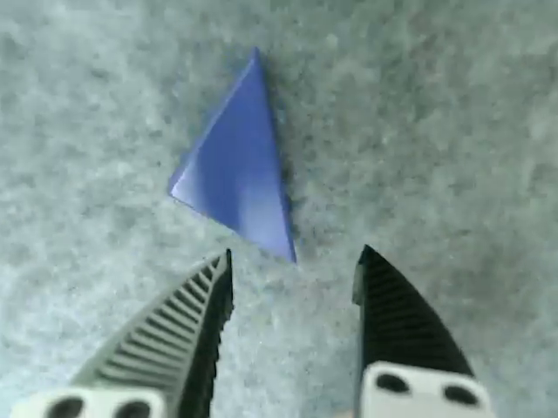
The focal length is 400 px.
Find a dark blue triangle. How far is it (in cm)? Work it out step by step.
Location: (227, 178)
Edge pixels: (175, 172), (278, 154)
Apparent span = √((278 − 175)² + (172 − 154)²) = 105 px
True span ≈ 3.0 cm
Depth = focal length × true span ÷ apparent span = 400 × 3.0 ÷ 105 = 11.4 cm
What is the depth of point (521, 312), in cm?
16.0
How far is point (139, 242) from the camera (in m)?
0.131
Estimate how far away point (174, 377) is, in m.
0.077
